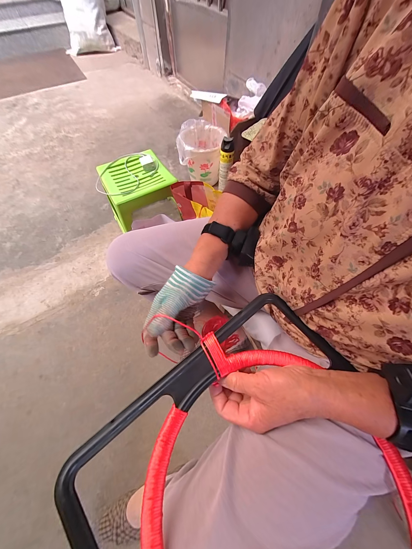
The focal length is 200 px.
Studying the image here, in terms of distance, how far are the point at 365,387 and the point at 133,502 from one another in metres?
0.645

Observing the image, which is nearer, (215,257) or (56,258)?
(215,257)

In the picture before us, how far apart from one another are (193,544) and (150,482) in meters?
0.060

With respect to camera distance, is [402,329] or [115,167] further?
[115,167]

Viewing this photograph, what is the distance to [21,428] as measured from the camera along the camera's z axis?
62.2 centimetres

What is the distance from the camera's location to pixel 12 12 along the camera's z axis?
1.575 metres

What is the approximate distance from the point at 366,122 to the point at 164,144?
1.384 m

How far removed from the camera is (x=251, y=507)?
0.630 feet

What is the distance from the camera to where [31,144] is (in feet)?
4.202

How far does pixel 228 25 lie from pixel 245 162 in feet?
3.922

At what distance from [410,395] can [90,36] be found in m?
2.477

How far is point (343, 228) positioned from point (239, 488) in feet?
0.897

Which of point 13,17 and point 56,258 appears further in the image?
point 13,17

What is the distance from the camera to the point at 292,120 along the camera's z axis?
25.6 centimetres

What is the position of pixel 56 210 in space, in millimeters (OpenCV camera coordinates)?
(-778, -334, 1063)

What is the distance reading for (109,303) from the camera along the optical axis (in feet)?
2.687

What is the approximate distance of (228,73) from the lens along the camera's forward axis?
1082mm

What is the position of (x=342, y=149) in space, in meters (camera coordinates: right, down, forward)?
(0.124, -0.114, 0.185)

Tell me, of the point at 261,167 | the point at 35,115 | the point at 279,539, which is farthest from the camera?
the point at 35,115

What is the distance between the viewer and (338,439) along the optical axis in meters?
0.220

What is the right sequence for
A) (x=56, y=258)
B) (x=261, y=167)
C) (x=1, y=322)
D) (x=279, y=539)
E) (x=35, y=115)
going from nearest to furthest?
1. (x=279, y=539)
2. (x=261, y=167)
3. (x=1, y=322)
4. (x=56, y=258)
5. (x=35, y=115)

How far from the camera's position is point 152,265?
0.417 metres

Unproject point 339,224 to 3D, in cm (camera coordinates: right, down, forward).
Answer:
(12.7, -4.8, 19.5)
